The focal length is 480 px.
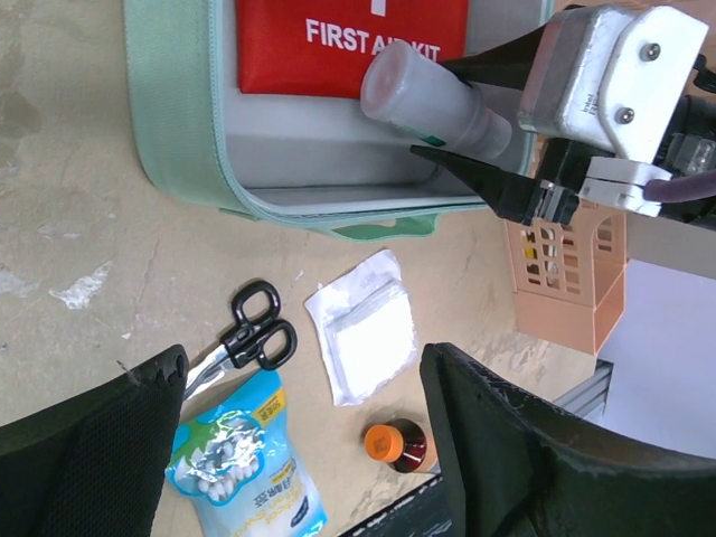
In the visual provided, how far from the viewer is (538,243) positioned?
489 millimetres

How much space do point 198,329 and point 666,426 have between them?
830 mm

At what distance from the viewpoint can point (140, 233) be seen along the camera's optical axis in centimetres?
24.5

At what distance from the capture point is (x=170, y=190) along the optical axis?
0.756 feet

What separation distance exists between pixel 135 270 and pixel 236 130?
93mm

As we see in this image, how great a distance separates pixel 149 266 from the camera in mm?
252

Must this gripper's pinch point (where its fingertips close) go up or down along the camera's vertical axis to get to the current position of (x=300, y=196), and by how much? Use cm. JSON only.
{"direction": "up", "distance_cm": 6.5}

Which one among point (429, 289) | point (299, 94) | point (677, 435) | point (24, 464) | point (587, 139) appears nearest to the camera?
point (24, 464)

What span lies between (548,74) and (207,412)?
248 mm

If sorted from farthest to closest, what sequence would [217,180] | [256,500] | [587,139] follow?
1. [256,500]
2. [217,180]
3. [587,139]

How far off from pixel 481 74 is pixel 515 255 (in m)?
0.280

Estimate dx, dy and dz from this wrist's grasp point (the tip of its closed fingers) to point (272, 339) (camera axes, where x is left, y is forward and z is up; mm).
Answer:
(44, 173, -21)

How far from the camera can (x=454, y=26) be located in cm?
34.4

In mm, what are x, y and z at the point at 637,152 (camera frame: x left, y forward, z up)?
(-97, 170, 40)

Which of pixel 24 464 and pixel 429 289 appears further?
pixel 429 289

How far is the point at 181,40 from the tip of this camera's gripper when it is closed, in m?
0.132

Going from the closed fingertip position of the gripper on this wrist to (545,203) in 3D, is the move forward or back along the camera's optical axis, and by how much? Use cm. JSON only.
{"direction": "forward", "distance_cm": 7.7}

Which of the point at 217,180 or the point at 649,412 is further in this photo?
the point at 649,412

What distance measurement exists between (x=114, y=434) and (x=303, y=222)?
0.133 m

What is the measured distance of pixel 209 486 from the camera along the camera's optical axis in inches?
11.40

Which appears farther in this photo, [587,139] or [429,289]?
[429,289]

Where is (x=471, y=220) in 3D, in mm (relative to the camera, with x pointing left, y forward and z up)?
(-108, 463, 45)

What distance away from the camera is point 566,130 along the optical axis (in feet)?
0.546

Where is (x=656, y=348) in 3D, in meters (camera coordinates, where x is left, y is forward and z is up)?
(-0.489, 0.802, -0.132)

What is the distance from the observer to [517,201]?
22.8 cm

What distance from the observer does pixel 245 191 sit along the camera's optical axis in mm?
190

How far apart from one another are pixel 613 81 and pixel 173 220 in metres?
0.211
